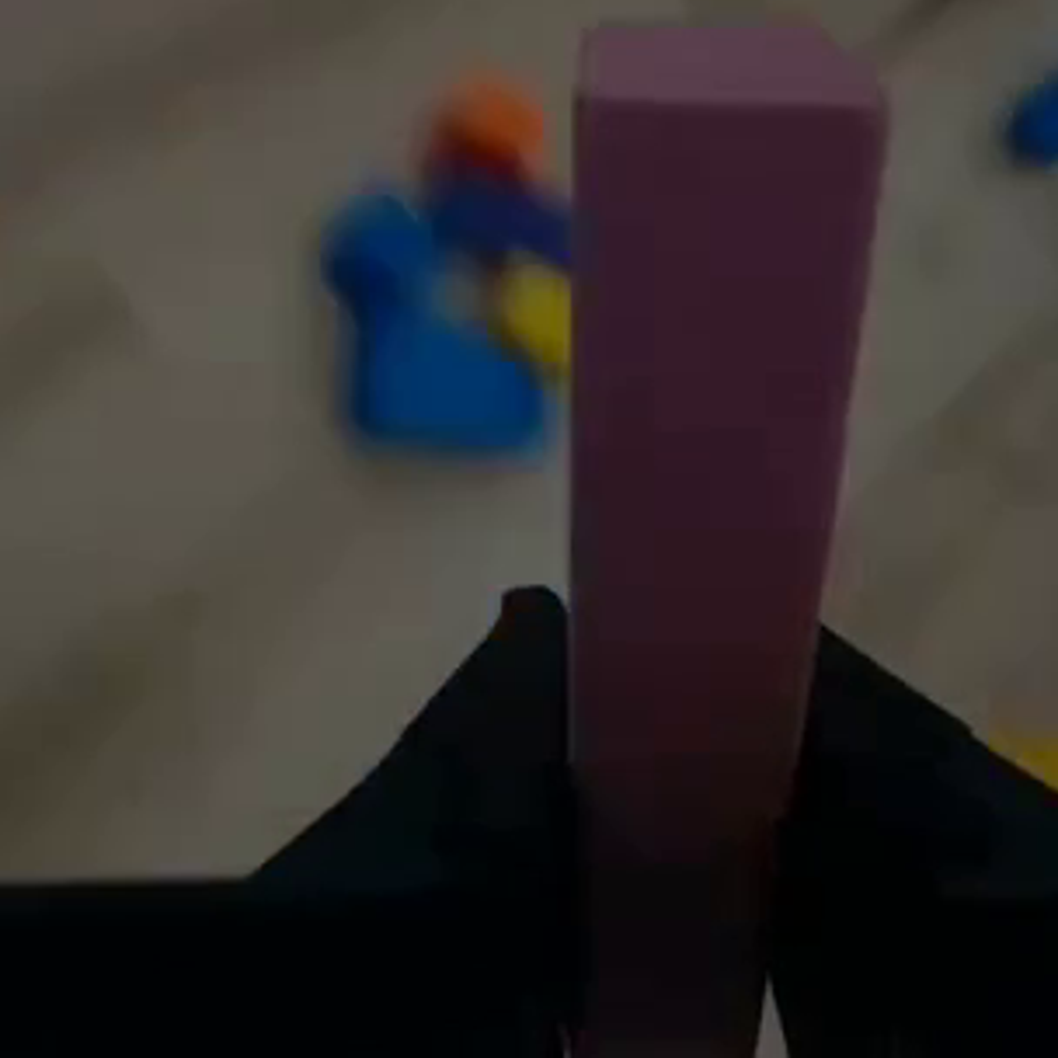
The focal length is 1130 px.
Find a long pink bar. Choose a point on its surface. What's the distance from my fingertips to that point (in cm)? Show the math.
Where the fingertips would meet: at (654, 638), depth ~ 11.0 cm
Long pink bar: at (732, 113), depth ~ 5.3 cm
Forward = object depth - fingertip depth = 5.3 - 11.0 = -5.7 cm
Right of the fingertips ~ -0.2 cm
Down from the fingertips ~ -3.4 cm
Straight-line distance = sqrt(forward**2 + right**2 + down**2) = sqrt((-5.7)**2 + (-0.2)**2 + (-3.4)**2) = 6.6 cm
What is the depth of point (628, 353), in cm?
5.9
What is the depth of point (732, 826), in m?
0.074
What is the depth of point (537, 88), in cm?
40.1
